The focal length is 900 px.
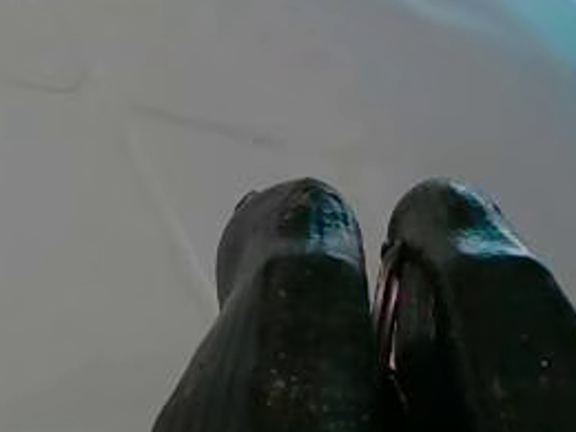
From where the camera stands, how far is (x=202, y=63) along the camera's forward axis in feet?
0.886

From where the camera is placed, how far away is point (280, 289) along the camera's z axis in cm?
7.1

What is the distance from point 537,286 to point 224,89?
8.01 inches

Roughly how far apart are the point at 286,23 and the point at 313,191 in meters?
0.241

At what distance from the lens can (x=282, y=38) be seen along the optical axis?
312 mm

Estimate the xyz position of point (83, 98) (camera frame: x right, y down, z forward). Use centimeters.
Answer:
(-5.2, -3.0, 22.5)

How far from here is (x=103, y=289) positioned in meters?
0.185

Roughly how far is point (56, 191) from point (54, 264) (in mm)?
22

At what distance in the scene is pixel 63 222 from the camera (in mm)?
191

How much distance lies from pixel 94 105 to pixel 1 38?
0.028m

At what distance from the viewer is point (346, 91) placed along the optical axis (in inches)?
12.36

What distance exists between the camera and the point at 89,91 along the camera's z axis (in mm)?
227

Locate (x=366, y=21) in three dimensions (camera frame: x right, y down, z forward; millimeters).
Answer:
(33, -81, 371)

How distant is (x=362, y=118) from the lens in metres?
0.308

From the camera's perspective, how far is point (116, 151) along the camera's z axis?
0.218 metres

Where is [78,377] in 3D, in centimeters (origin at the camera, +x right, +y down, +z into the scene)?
(-3.8, 3.0, 16.6)

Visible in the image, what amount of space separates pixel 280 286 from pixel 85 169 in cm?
14.5
